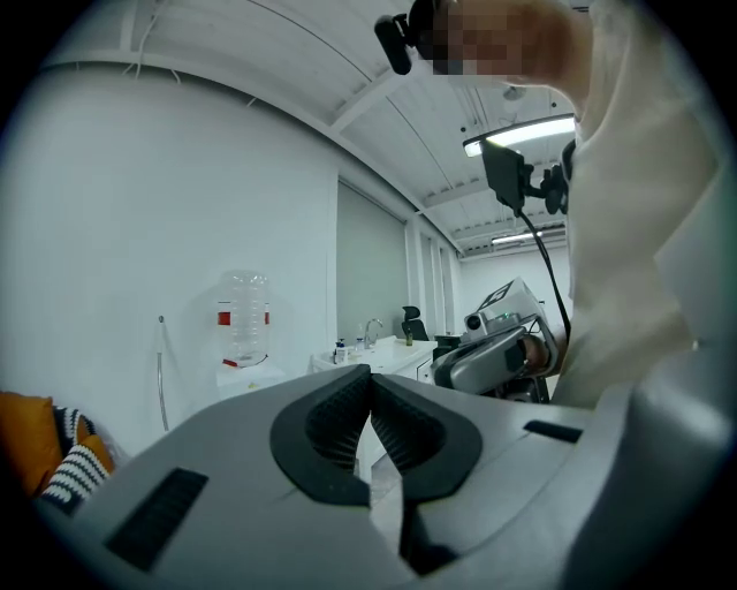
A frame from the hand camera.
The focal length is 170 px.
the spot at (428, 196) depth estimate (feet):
8.6
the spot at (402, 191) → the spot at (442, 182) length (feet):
2.2
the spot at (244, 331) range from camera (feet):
2.2
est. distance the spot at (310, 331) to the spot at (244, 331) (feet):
1.7
